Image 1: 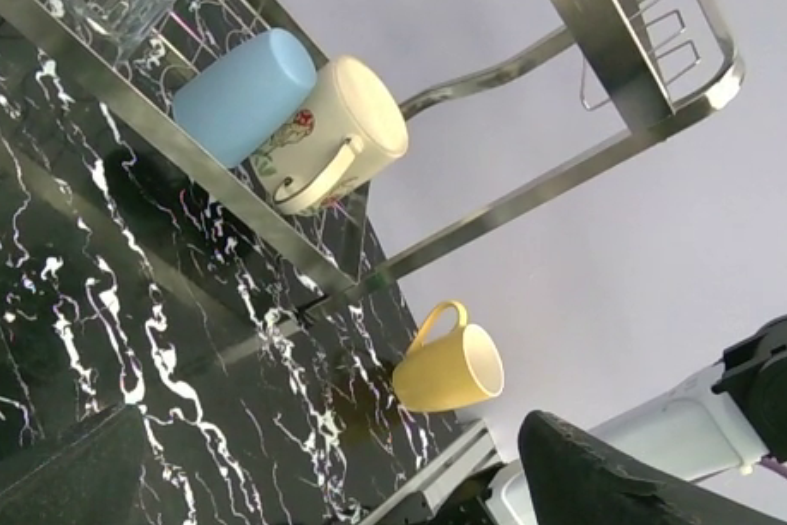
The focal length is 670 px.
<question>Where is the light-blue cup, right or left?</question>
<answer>left</answer>
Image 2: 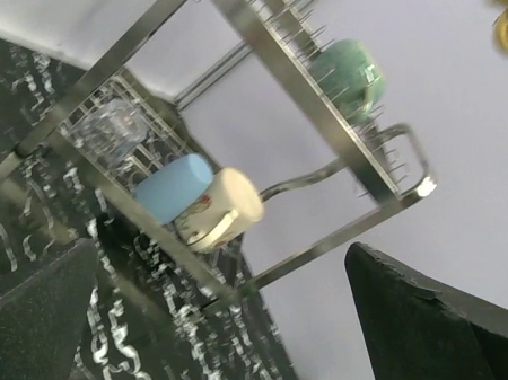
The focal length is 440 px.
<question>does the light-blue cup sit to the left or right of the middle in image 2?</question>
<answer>left</answer>
